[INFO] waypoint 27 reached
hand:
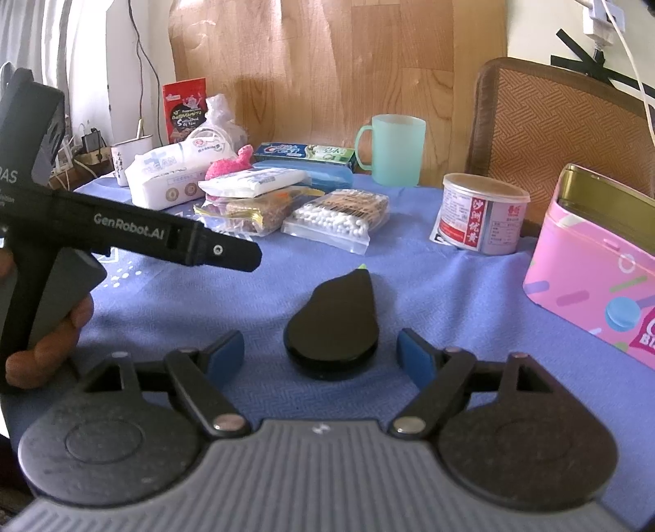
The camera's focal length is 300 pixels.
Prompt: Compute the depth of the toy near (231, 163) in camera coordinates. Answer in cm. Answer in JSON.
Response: {"value_cm": 34.2}

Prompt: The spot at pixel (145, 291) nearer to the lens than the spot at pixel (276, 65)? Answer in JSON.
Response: {"value": true}

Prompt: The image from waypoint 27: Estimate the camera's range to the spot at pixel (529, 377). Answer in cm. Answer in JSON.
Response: {"value_cm": 7.0}

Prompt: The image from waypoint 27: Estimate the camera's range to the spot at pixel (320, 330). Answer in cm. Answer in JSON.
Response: {"value_cm": 14.9}

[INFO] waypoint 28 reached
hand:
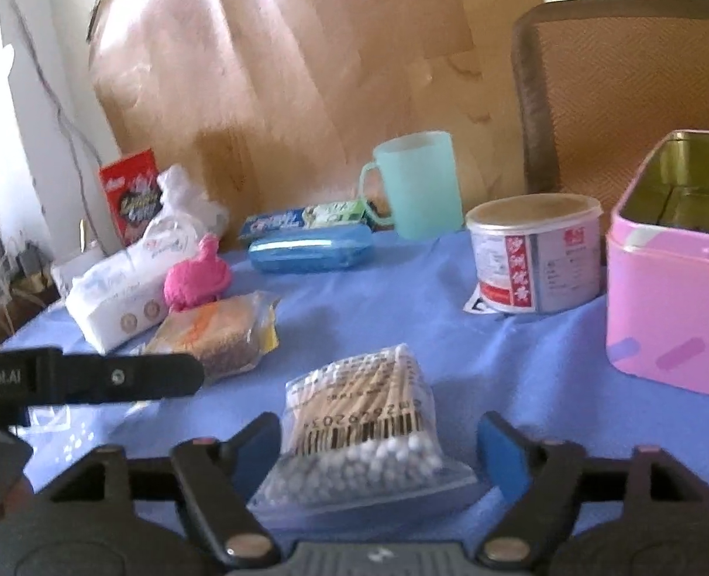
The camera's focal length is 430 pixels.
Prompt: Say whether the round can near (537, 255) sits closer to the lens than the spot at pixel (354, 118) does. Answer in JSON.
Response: {"value": true}

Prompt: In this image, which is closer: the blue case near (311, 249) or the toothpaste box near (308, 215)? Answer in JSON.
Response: {"value": "blue case"}

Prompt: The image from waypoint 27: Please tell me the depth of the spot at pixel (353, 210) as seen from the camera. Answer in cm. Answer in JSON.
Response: {"value_cm": 26.5}

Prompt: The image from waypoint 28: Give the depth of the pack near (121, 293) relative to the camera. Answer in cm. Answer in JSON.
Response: {"value_cm": 37.5}

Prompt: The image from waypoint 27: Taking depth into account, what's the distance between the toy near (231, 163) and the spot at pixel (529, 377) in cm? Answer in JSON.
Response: {"value_cm": 35.4}

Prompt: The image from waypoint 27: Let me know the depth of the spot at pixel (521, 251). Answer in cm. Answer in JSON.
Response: {"value_cm": 23.3}

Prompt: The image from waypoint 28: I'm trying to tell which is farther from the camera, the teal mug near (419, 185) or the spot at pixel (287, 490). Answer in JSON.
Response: {"value": "teal mug near (419, 185)"}

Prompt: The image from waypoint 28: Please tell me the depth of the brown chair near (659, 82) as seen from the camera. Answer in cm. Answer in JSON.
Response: {"value_cm": 31.6}

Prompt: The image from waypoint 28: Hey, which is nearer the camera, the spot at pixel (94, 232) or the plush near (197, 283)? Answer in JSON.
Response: {"value": "plush near (197, 283)"}

